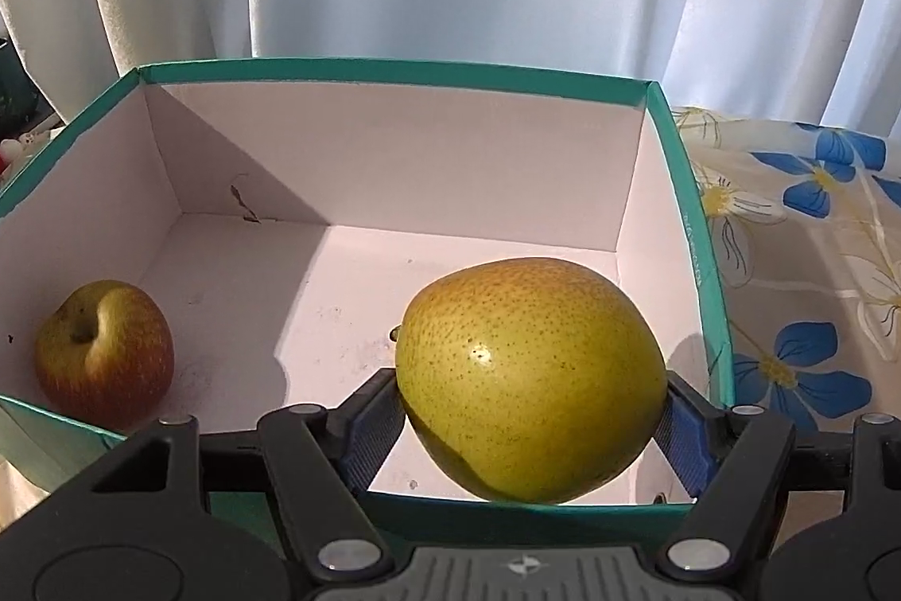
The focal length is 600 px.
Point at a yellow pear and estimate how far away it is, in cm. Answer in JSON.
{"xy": [533, 380], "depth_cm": 10.6}
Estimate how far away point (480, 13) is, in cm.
43.8
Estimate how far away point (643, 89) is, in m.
0.266
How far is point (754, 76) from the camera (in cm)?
46.1
